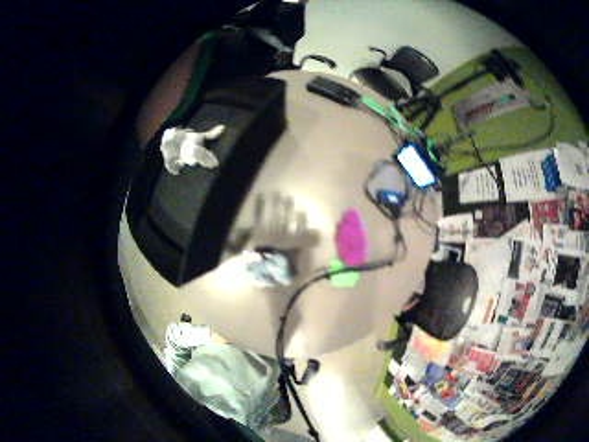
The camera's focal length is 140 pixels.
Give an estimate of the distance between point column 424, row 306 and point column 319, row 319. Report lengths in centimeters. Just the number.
70.4

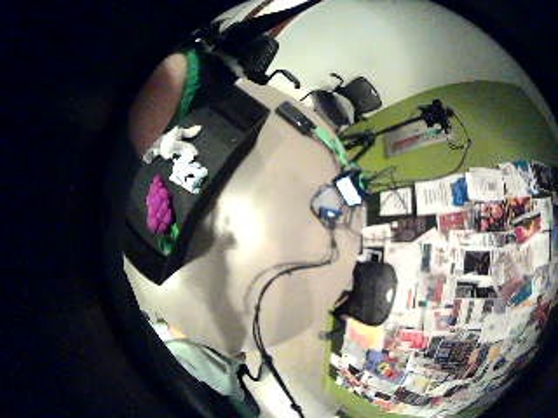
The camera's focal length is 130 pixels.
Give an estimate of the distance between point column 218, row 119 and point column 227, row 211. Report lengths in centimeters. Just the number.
27.3

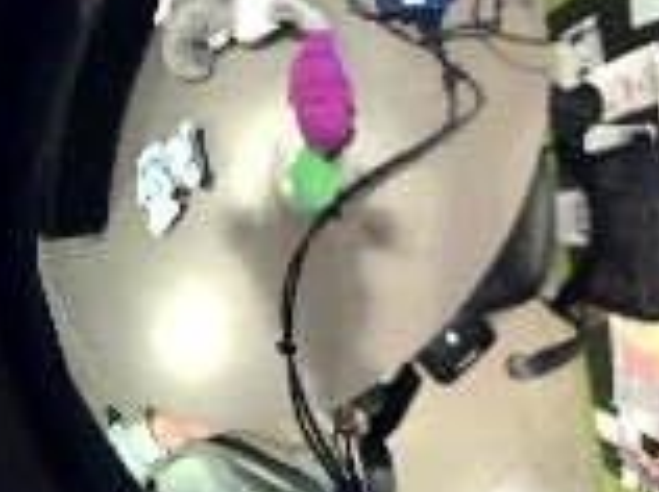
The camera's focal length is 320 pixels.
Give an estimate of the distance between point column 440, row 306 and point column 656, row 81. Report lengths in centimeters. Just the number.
83.1

